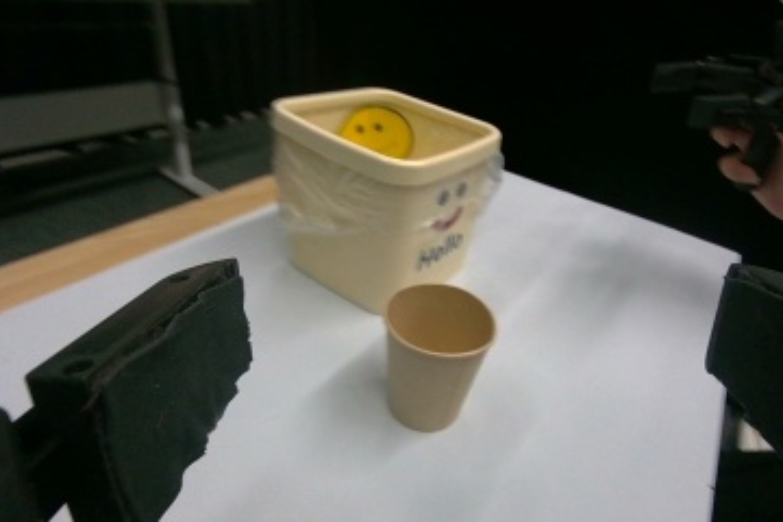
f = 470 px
**Question:** How long is the cup physically? [inches]
**Answer:** 3.9 inches.

**Question:** Set the gripper width for the cup: how wide is it? [inches]
**Answer:** 2.4 inches.

**Question:** i need the depth for the cup
[inches]
**Answer:** 13.6 inches.

